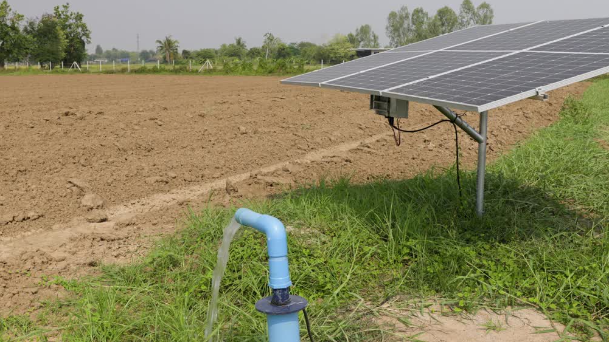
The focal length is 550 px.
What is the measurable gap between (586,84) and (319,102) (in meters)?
17.9

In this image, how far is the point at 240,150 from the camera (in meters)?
9.89

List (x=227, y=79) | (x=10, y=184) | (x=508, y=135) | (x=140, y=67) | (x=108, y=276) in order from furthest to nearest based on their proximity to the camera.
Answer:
(x=140, y=67), (x=227, y=79), (x=508, y=135), (x=10, y=184), (x=108, y=276)

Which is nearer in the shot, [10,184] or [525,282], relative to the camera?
[525,282]

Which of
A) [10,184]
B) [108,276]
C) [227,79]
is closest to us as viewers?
[108,276]

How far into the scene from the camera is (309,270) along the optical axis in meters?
4.59

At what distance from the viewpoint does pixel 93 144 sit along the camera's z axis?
9.37 metres

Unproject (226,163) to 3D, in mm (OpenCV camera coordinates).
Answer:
(-1295, -122, 9102)

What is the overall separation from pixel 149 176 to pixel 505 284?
5462 millimetres

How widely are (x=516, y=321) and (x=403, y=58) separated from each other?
3716 mm

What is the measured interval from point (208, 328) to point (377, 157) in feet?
20.9

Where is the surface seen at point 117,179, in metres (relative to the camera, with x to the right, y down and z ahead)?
(-2.75, 0.12, 7.97)

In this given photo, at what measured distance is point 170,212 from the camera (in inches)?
264

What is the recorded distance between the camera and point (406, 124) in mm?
13438

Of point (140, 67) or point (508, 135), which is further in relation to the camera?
point (140, 67)

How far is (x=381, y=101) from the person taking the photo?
219 inches

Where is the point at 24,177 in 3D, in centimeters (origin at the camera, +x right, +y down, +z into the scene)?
(-402, 9, 776)

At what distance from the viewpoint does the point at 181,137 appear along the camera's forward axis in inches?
413

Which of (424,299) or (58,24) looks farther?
(58,24)

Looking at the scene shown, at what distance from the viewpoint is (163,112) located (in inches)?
508

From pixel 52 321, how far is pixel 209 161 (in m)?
5.13

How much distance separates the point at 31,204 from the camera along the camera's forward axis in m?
6.80

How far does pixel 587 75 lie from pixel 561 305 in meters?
1.77
